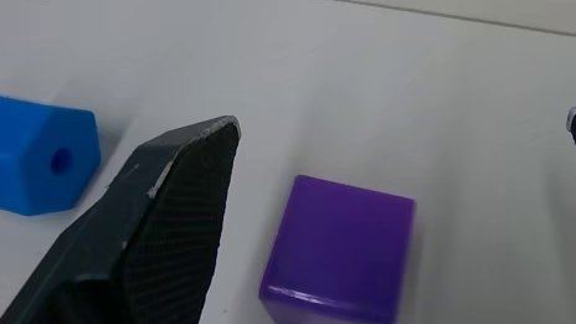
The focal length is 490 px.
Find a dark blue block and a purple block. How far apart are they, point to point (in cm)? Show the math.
Dark blue block: at (30, 157), depth: about 11.3 cm
Purple block: at (334, 276), depth: about 9.7 cm
Offset across the image: about 7.5 cm
Depth offset = 11.3 - 9.7 = 1.6 cm
Total distance = sqrt(offset across the image^2 + depth offset^2) = sqrt(7.5^2 + 1.6^2) = 7.7 cm
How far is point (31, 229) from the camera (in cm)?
12.9
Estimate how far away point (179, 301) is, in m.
0.070
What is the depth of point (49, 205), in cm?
12.0
